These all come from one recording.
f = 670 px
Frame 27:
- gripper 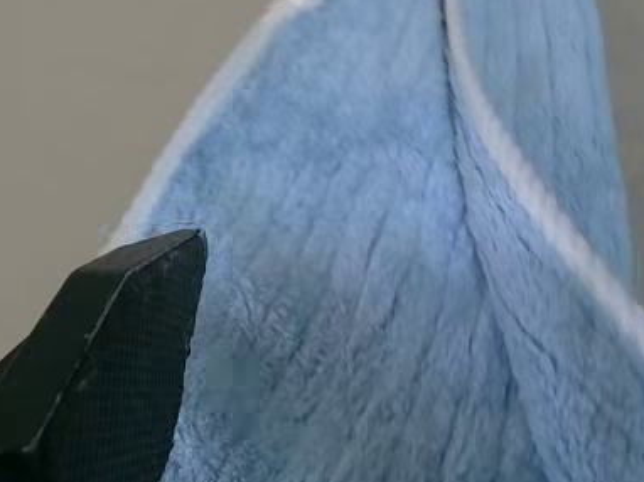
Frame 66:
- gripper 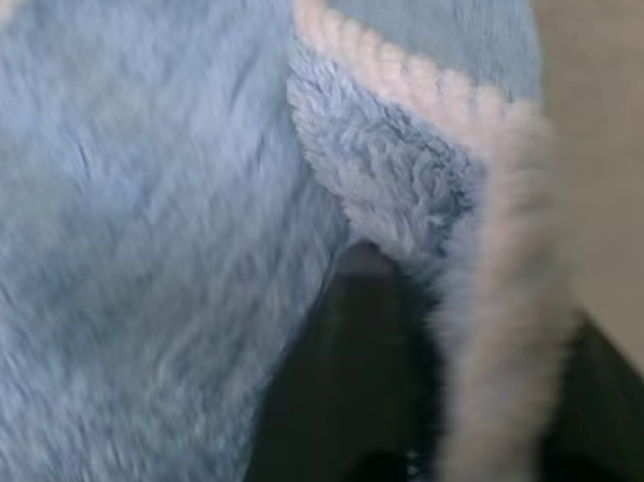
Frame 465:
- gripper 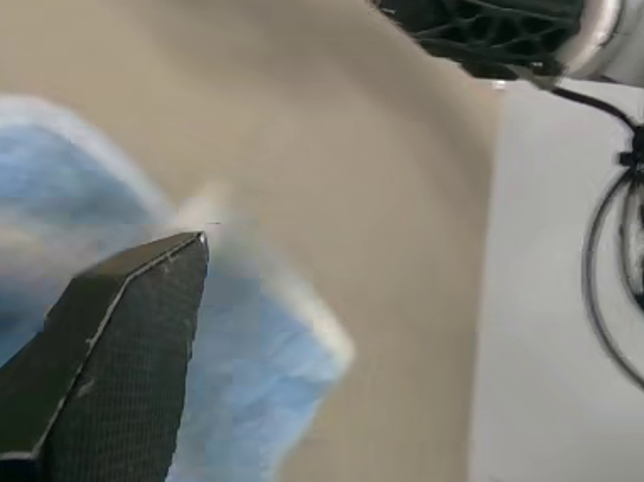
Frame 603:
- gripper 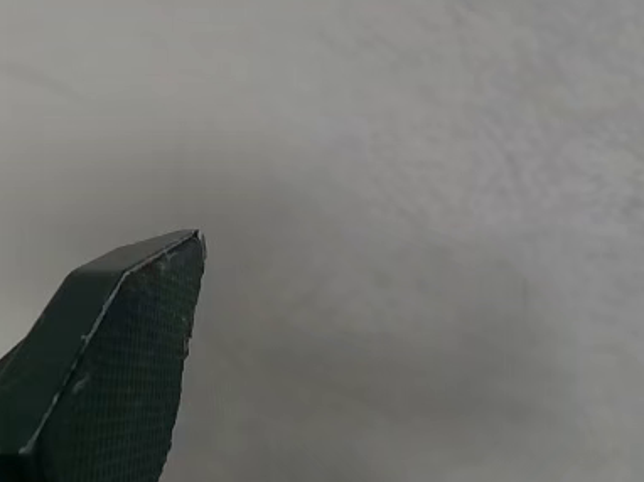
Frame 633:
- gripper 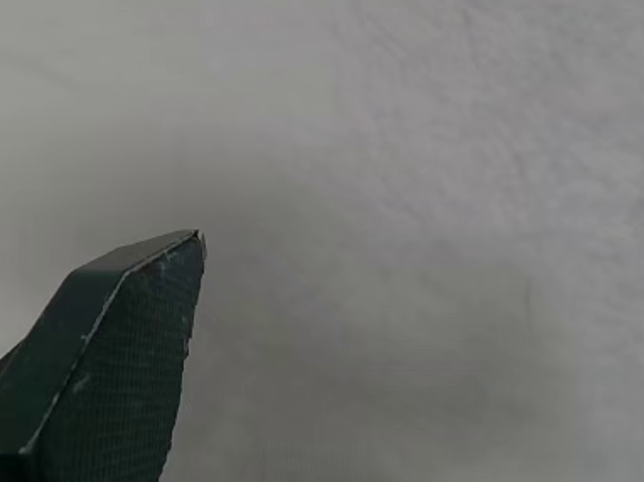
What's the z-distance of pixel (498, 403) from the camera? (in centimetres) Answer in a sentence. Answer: The estimated depth of pixel (498, 403) from the camera is 14.4 cm.
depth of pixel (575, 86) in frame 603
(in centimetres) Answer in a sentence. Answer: The range from the camera to pixel (575, 86) in frame 603 is 20.6 cm.
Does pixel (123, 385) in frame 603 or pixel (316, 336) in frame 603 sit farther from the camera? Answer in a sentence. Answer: Given pixel (123, 385) in frame 603 and pixel (316, 336) in frame 603, the farther one from the lens is pixel (316, 336) in frame 603.
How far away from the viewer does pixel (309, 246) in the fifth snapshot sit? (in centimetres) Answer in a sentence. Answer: Looking through the camera, pixel (309, 246) in the fifth snapshot is about 17.1 cm away.
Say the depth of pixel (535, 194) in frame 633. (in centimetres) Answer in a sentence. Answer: The range from the camera to pixel (535, 194) in frame 633 is 18.1 cm.
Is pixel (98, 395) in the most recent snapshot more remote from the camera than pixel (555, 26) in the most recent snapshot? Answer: no
